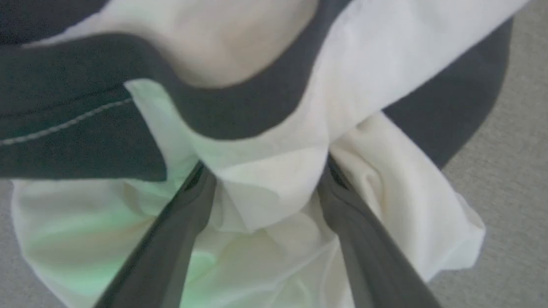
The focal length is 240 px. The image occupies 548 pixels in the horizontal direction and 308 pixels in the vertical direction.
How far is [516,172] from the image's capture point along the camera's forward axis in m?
0.12

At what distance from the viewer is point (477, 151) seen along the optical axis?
4.69 inches

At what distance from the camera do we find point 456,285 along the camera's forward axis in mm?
129

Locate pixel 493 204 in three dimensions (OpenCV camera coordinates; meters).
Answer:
(0.107, 0.025, 0.123)

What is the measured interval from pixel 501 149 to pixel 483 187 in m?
0.02

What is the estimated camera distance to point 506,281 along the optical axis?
0.13m

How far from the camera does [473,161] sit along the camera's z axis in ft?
0.39

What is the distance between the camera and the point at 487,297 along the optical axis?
13.4 cm

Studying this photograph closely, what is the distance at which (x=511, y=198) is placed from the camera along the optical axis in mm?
123

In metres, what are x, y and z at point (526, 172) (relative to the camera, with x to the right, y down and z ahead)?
(0.123, 0.009, 0.121)

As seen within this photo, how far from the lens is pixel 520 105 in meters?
0.12
